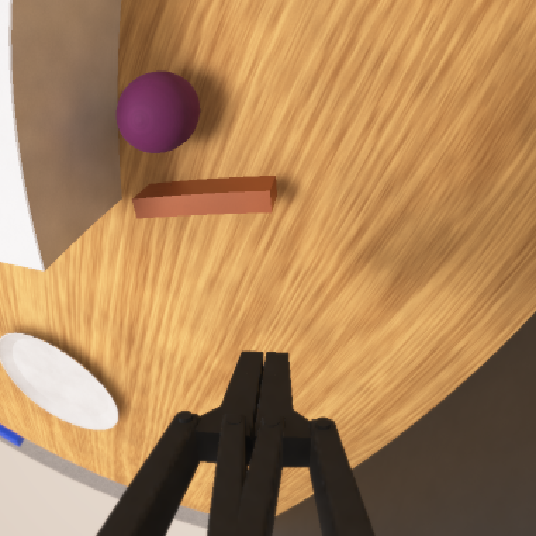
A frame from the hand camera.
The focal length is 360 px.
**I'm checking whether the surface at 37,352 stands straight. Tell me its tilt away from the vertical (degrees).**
90°.

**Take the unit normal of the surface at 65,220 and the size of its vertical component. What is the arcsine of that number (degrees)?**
0°.

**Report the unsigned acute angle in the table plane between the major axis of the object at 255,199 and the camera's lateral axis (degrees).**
5°.

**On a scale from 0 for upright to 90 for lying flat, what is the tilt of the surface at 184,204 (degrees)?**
90°.

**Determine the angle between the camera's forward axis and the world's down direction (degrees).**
34°.

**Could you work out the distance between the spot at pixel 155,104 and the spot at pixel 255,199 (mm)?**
69 millimeters.

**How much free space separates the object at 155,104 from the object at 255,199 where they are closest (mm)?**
24 millimeters.

